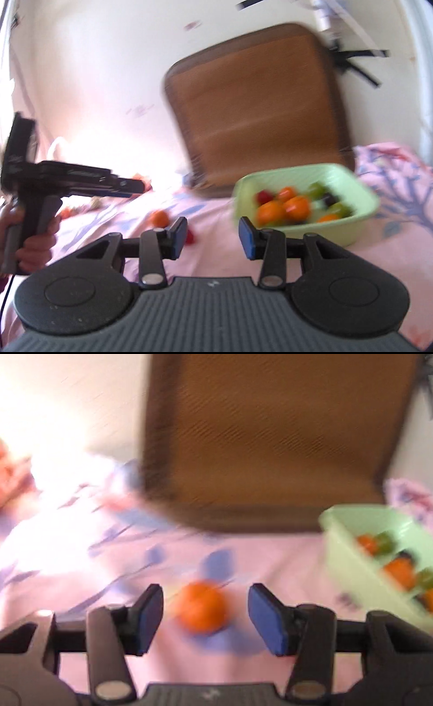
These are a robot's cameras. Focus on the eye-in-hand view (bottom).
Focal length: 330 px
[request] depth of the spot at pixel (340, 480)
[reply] 44.8 centimeters.
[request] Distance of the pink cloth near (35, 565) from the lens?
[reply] 22.2 centimeters.
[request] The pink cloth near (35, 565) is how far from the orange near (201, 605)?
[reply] 12.9 centimeters.
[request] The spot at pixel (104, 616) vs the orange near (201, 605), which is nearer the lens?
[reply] The spot at pixel (104, 616).
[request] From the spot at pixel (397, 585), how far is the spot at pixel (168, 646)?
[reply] 22.7 centimeters.
